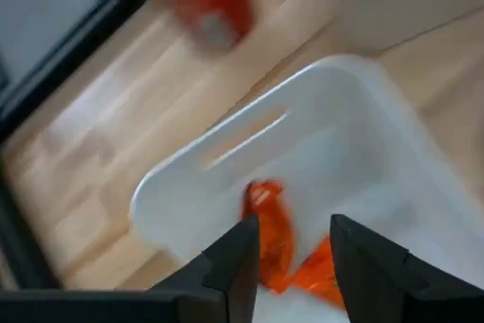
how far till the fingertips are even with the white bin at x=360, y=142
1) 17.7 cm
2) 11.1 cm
2)
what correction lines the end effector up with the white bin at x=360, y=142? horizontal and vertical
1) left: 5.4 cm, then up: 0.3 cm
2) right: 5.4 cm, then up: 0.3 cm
2)
